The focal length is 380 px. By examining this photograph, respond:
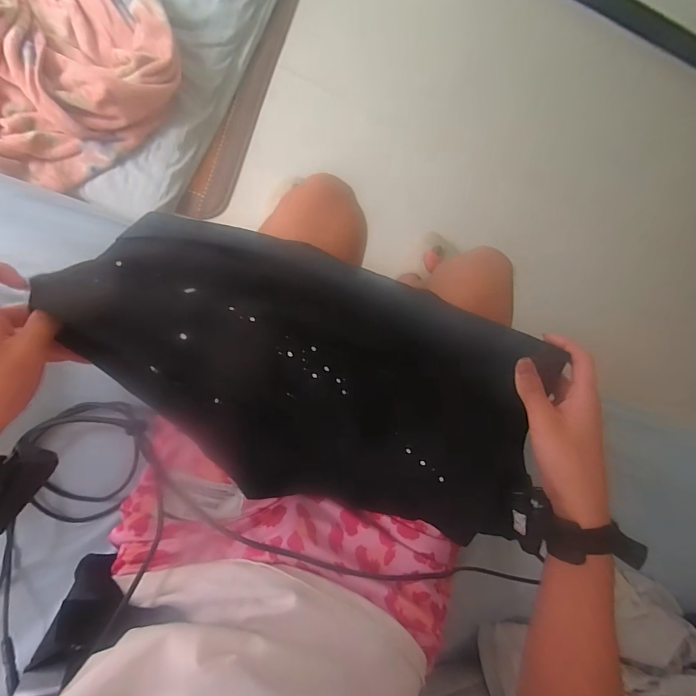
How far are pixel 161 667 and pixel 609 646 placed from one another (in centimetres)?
33.6

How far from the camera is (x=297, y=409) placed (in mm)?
342

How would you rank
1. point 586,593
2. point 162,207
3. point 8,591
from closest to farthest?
point 586,593 < point 8,591 < point 162,207

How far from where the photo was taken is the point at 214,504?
35.1 cm

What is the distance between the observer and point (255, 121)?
0.906 meters

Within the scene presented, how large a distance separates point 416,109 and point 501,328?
0.805m

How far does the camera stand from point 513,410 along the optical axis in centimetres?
35.3

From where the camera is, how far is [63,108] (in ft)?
2.492

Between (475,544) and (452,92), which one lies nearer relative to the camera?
(475,544)

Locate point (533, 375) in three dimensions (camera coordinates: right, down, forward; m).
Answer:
(0.170, 0.025, 0.346)

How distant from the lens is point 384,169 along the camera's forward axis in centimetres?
97.0

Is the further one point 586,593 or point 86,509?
point 86,509

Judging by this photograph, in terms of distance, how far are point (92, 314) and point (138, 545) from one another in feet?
0.718

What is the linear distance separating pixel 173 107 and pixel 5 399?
788 millimetres

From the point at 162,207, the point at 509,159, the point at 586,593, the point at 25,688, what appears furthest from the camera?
the point at 509,159

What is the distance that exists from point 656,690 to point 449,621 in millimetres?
254

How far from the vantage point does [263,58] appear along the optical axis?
0.895m

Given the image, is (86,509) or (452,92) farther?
(452,92)

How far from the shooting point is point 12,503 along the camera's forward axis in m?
0.311

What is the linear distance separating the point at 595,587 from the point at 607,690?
7.4cm

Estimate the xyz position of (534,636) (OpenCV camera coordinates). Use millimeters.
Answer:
(164, 253, 331)

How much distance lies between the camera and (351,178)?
0.973 meters

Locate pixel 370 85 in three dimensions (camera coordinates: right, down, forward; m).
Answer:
(0.056, -0.653, 0.940)
